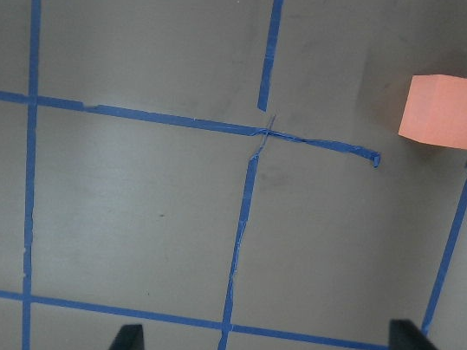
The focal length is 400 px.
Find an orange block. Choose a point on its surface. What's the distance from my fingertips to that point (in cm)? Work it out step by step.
Where the fingertips would meet: at (263, 331), depth ≈ 16.0 cm
Orange block: at (448, 111), depth ≈ 36.4 cm
Forward = object depth - fingertip depth = 36.4 - 16.0 = 20.4 cm
Right of the fingertips ≈ 18.3 cm
Down from the fingertips ≈ -12.6 cm
Total distance = sqrt(forward^2 + right^2 + down^2) = sqrt(20.4^2 + 18.3^2 + (-12.6)^2) = 30.2 cm
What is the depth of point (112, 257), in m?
0.472
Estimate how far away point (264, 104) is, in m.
0.424
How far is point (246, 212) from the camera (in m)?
0.454
